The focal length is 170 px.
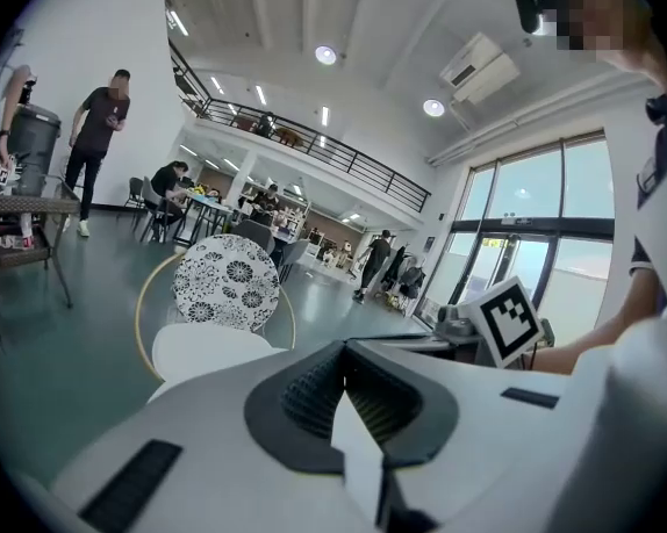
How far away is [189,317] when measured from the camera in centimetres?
51.2

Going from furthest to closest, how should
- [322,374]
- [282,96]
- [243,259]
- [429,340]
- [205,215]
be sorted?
[282,96], [205,215], [243,259], [429,340], [322,374]

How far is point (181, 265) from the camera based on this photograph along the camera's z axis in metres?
0.48

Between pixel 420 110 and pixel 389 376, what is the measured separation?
5658mm

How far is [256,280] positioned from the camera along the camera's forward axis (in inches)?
26.47

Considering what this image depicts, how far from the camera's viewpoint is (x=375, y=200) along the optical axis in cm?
437.3

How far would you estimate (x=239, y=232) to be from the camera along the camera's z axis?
1538 millimetres

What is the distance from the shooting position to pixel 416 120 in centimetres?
358.6

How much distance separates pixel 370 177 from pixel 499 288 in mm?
4881

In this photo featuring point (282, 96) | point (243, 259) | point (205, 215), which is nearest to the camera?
point (243, 259)

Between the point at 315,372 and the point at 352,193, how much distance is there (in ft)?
15.23

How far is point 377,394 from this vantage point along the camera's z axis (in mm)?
78

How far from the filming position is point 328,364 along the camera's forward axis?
0.295 feet

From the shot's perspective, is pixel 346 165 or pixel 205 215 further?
pixel 346 165

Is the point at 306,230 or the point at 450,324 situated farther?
the point at 306,230

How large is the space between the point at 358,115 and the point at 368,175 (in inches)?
68.65

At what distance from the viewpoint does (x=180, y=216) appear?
6.399 feet

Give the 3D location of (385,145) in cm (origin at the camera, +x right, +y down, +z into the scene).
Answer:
(141.5, -330.7, 407.6)

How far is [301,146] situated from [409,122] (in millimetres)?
3101

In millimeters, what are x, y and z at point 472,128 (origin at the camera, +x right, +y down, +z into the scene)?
(3287, -3229, 2747)

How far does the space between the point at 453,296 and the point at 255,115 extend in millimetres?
6605

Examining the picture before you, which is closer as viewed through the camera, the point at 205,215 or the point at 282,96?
the point at 205,215

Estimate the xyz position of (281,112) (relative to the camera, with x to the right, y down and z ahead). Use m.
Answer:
(-1.493, -4.349, 3.823)
